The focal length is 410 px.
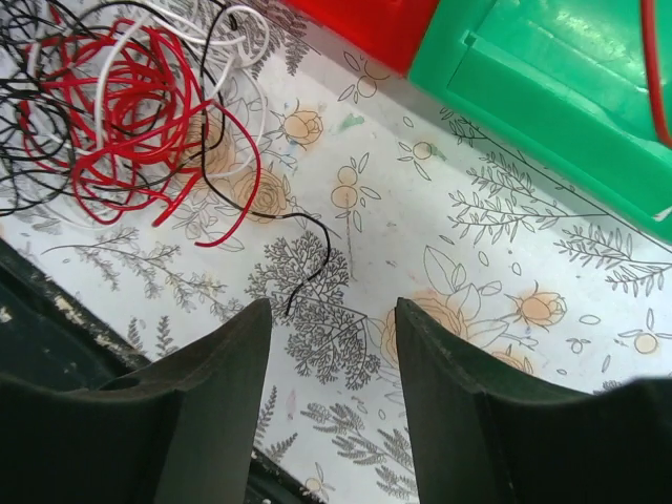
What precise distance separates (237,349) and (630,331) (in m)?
0.177

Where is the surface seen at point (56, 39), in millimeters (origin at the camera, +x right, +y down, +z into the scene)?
(-148, -114, 215)

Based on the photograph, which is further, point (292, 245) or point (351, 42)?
point (292, 245)

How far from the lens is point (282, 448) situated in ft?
0.734

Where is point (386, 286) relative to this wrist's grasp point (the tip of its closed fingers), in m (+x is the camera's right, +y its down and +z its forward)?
(0.026, -0.005, 0.052)

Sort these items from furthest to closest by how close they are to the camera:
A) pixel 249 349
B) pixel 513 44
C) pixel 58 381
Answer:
pixel 58 381
pixel 513 44
pixel 249 349

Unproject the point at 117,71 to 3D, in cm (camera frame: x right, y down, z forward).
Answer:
(-10.3, -8.7, 19.2)

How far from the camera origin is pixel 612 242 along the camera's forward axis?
7.07 inches

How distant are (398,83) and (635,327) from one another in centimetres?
15.3

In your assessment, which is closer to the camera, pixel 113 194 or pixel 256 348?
pixel 256 348

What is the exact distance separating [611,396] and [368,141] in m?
0.170

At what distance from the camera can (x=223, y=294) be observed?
0.218 metres

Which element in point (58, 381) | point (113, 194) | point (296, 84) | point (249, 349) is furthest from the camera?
point (58, 381)

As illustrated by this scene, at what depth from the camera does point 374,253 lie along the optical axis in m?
0.200

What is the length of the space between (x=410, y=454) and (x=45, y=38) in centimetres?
28.7

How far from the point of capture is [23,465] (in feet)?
0.123

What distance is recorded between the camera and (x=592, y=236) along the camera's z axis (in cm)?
18.1

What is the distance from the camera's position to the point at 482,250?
7.49 inches

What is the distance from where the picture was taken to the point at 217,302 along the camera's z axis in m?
0.219

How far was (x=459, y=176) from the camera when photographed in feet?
0.617

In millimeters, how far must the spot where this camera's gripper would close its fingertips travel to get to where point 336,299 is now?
57

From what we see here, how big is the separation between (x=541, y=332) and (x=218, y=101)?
0.626 ft

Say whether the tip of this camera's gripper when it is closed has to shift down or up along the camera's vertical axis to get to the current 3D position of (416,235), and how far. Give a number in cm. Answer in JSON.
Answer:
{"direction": "up", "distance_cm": 2.9}

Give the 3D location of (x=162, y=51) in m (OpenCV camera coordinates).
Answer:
(-0.084, -0.099, 0.197)

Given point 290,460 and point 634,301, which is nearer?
point 634,301

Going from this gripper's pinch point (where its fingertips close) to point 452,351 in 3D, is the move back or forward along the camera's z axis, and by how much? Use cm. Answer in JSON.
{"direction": "back", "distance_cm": 5.5}

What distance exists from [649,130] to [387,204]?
10.1 centimetres
